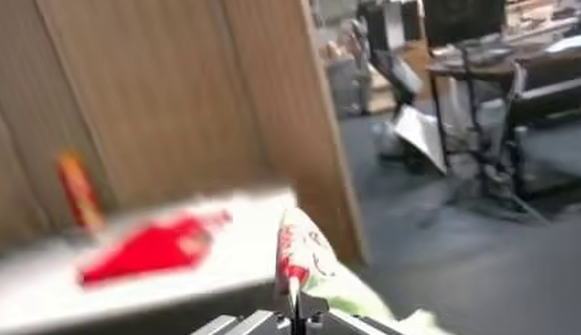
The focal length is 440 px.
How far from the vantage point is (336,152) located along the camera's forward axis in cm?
99.9

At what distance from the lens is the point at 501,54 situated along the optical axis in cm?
250.3

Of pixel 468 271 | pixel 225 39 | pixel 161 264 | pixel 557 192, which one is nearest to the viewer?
pixel 468 271

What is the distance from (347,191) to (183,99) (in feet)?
2.007

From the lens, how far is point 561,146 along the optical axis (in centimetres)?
308.4

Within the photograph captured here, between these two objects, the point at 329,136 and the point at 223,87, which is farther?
the point at 223,87

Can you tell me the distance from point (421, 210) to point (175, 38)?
1879 millimetres

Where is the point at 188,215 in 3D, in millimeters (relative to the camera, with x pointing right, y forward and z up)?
(-239, 1011, -112)

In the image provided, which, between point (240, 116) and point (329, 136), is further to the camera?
point (240, 116)

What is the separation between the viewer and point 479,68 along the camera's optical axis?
231.7 cm

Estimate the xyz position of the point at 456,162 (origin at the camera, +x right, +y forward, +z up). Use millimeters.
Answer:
(1248, 3346, 36)

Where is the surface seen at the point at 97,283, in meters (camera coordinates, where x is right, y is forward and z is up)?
(-0.351, 0.770, -0.210)

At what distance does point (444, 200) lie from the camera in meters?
2.716

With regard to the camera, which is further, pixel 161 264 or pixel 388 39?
pixel 388 39

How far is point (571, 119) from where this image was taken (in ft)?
11.845

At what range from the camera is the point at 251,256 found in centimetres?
73.1

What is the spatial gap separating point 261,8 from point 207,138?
0.460m

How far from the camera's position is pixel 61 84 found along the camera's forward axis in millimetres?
1420

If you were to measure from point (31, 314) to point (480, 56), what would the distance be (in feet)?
8.505

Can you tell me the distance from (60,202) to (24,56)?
1.730ft

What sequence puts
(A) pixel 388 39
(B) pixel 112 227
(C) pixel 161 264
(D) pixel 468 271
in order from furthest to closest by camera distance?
(A) pixel 388 39 → (B) pixel 112 227 → (C) pixel 161 264 → (D) pixel 468 271

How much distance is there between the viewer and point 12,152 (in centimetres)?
156.7

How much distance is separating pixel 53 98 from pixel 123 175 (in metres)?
0.383
